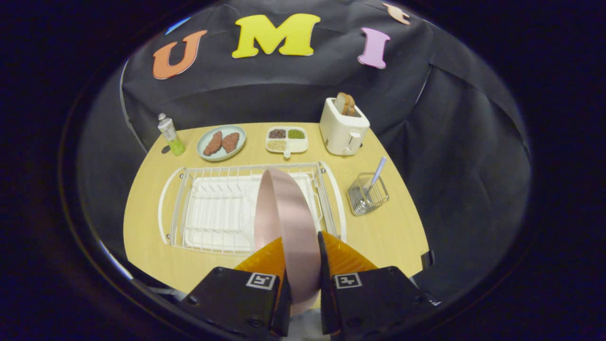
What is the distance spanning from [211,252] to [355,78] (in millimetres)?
955

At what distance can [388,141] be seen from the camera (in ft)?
3.215

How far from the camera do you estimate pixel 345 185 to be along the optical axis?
485mm

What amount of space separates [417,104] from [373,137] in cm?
48.1

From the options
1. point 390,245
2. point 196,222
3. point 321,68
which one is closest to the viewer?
point 196,222

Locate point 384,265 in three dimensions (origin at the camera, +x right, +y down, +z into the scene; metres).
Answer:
(0.219, 0.297, 0.316)

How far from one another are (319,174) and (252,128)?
1.383ft

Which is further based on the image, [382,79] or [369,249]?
[382,79]

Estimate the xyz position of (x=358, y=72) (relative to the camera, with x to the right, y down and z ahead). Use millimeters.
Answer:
(247, -571, 542)

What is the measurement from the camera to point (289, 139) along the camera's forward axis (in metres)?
0.582

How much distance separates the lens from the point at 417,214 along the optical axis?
17.47 inches

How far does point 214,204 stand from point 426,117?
3.762 feet

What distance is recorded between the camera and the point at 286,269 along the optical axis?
76 millimetres

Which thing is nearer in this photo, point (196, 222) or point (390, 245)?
point (196, 222)

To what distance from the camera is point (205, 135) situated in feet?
1.703

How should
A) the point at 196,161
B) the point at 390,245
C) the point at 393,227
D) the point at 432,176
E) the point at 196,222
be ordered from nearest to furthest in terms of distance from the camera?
the point at 196,222, the point at 390,245, the point at 393,227, the point at 196,161, the point at 432,176

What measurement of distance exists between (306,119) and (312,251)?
76.6cm

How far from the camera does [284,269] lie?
3.05 inches

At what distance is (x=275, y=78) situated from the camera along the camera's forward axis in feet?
1.741

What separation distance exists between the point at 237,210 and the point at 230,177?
0.126 m

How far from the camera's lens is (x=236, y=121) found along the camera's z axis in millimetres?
665

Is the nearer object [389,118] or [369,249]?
[369,249]

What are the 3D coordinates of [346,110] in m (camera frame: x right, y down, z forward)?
(0.141, -0.265, 0.487)
